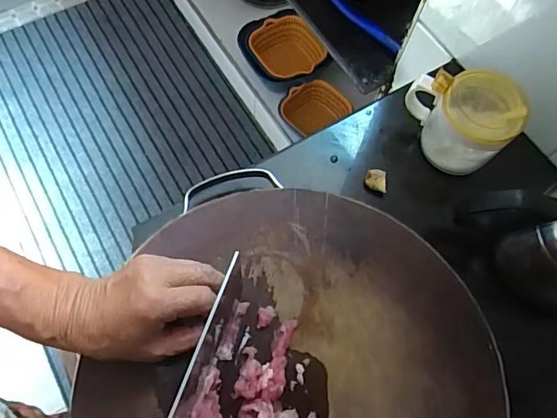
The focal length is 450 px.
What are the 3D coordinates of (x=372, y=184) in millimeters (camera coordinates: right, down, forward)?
(105, -27, 499)

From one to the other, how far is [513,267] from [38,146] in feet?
4.502

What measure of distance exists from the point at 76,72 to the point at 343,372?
1.469 m

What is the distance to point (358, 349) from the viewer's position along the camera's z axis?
39.9 cm

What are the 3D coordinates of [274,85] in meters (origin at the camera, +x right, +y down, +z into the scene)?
(-0.013, -0.363, 1.329)

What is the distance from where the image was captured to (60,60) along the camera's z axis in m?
1.527

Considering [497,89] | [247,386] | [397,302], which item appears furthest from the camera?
[497,89]

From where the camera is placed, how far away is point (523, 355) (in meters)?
0.521

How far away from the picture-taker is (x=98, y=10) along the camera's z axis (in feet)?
5.357

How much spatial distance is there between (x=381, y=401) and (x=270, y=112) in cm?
110.3

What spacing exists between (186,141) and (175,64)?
1.026 ft

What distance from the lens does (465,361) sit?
0.396 m

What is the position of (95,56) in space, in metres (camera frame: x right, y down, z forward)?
(-0.626, -0.522, 1.542)

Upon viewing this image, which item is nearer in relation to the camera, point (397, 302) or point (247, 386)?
point (247, 386)

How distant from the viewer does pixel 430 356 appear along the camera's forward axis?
1.308 ft

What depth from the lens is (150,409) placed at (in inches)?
14.71

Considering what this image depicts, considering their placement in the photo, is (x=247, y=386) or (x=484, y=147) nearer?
(x=247, y=386)

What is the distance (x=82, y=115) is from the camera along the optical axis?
1.463 metres

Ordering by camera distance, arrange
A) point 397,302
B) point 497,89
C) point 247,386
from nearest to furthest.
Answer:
1. point 247,386
2. point 397,302
3. point 497,89

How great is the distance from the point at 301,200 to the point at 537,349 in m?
0.324

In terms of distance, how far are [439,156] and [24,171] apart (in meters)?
1.265

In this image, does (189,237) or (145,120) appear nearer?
(189,237)

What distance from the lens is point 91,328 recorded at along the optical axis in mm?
339
